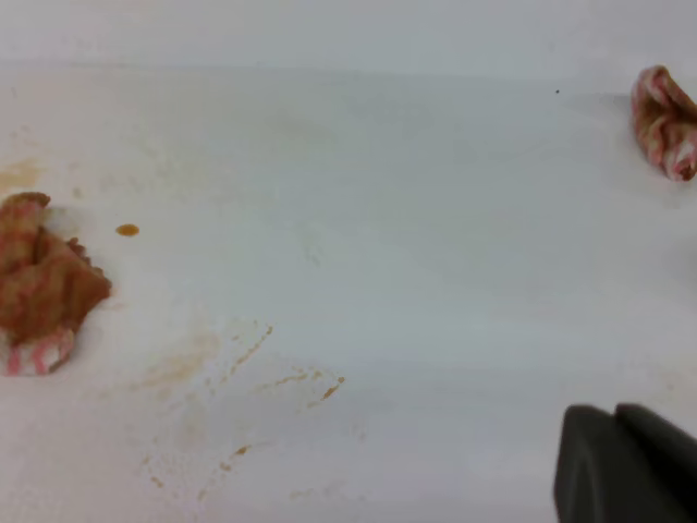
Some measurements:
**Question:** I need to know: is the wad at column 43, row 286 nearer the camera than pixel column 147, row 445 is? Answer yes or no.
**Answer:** No.

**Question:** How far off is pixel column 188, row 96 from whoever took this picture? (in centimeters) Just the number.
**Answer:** 51.1

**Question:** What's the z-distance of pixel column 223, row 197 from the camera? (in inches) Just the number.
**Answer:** 16.3

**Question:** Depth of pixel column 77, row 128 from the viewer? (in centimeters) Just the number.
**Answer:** 46.4

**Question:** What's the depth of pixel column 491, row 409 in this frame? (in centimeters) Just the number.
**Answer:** 31.0

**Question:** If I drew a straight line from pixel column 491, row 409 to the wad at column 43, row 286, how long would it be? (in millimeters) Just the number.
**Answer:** 223

